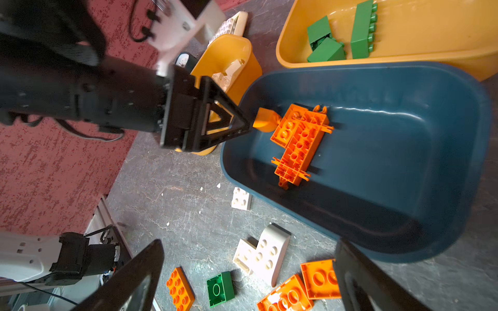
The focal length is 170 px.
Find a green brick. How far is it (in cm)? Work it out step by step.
Pixel: (220, 289)
Endpoints: (207, 291), (233, 286)
Apparent span = sqrt((233 - 207)^2 + (291 - 286)^2) = 26 px
True span: about 3.9 cm
Distance from the camera = focal length * true span / apparent span = 170 * 3.9 / 26 = 25.5 cm
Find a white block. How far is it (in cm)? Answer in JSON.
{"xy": [263, 252], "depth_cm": 22.8}
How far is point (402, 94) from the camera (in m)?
0.182
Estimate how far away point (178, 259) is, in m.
0.338
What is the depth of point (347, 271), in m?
0.083
